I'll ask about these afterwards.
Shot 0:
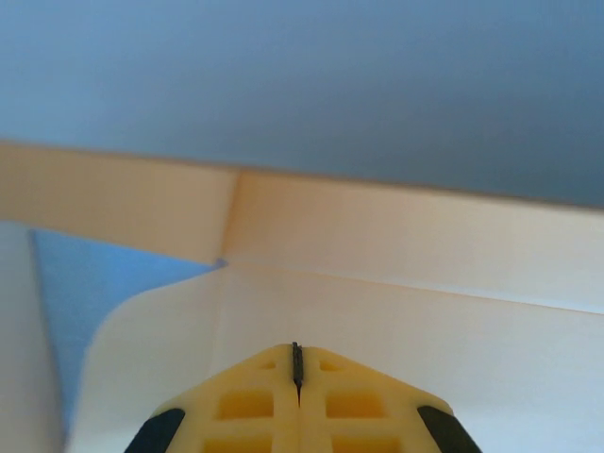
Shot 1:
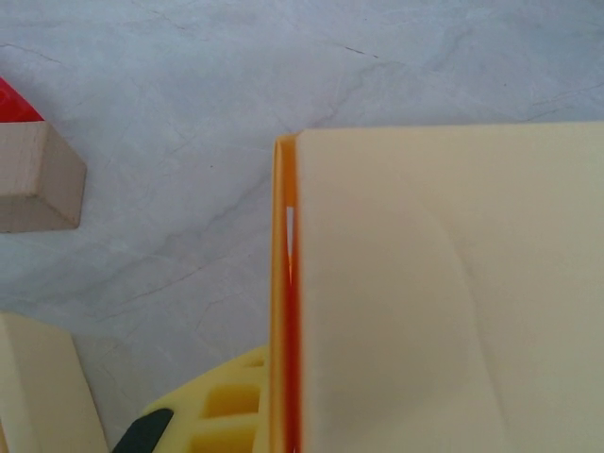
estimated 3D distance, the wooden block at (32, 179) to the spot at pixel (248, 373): 102 millimeters
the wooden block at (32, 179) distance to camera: 122 millimeters
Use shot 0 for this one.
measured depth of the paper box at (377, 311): 123 millimeters
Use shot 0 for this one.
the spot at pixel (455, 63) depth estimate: 132 millimeters
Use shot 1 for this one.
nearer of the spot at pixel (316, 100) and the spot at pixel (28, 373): The spot at pixel (28, 373)
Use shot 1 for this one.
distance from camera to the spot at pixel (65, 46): 183 millimeters
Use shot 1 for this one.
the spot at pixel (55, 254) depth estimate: 143 millimeters
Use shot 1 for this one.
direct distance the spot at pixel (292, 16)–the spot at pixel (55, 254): 165 millimeters
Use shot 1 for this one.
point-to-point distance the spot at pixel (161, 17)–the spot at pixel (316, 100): 96 millimeters
